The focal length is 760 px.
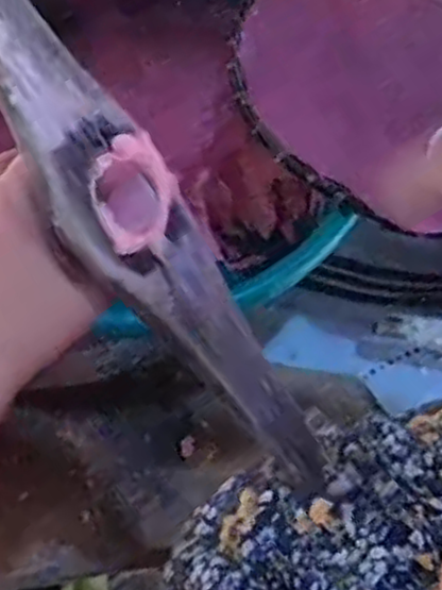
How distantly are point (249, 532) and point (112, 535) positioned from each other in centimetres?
31.3

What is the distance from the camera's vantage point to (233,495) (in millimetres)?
390

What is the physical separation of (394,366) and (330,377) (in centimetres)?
5.8

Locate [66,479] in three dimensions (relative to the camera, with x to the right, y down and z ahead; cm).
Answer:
(-12.4, 14.3, 64.5)

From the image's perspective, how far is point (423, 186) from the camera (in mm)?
598

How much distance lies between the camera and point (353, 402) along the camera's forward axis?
2.257 ft

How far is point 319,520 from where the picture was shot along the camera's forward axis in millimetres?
343

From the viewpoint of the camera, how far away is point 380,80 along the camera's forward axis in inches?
23.12

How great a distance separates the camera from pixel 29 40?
26.3 cm

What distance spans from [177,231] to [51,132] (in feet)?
0.239

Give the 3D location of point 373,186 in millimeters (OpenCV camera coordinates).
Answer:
(125, -91, 626)

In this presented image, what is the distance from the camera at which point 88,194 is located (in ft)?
0.902

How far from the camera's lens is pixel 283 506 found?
353 millimetres

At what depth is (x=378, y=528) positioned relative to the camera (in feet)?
1.059

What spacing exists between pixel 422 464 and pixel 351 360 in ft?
1.128

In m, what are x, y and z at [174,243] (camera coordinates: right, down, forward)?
(-0.019, -0.022, 0.309)
